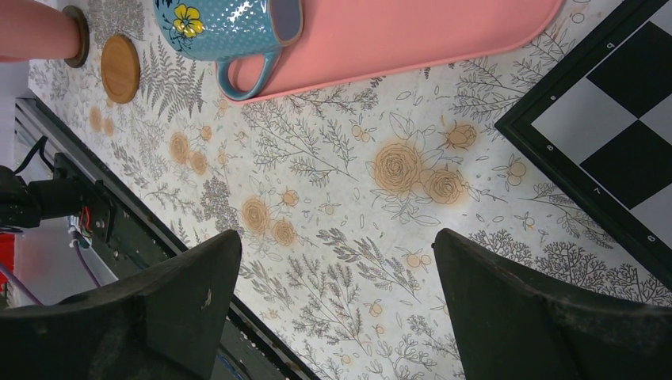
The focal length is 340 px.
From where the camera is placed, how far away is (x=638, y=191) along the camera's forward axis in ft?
0.61

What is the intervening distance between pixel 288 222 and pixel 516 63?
239 millimetres

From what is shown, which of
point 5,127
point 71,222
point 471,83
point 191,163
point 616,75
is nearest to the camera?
point 616,75

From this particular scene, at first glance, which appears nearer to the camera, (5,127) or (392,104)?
(392,104)

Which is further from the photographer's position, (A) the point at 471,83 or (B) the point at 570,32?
(A) the point at 471,83

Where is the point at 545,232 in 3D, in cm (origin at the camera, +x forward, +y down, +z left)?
(23.0, 2.6, -14.0)

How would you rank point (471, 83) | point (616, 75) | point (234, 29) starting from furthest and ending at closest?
point (234, 29), point (471, 83), point (616, 75)

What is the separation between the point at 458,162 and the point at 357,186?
0.09 meters

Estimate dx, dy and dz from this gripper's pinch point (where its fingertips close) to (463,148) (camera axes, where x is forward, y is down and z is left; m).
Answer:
(0.101, -0.052, -0.092)

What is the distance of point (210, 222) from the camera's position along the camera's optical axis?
0.42 m

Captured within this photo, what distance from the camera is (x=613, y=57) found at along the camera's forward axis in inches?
7.25

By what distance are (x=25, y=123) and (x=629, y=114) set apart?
3.070ft

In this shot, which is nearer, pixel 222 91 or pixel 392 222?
pixel 392 222

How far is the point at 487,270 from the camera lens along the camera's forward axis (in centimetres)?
9.6

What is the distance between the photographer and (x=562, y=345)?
6.4 centimetres

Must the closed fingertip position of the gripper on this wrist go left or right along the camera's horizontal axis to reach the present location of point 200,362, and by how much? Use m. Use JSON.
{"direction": "left", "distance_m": 0.042}

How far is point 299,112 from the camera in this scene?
0.32 m

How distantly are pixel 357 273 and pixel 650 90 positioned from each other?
237 mm

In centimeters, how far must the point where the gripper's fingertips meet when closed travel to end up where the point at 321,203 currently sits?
17.6

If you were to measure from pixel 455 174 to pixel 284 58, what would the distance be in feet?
0.62

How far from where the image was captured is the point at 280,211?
0.35 metres

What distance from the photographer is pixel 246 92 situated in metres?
0.34

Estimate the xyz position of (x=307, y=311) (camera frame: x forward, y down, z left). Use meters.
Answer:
(0.352, 0.121, 0.032)

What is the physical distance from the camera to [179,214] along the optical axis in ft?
1.47

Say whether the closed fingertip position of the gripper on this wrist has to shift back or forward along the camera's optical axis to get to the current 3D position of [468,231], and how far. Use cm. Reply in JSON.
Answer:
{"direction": "forward", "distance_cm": 10.8}

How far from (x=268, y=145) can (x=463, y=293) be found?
0.28m

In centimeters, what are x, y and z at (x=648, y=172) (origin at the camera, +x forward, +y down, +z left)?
(18.3, -1.1, -16.7)
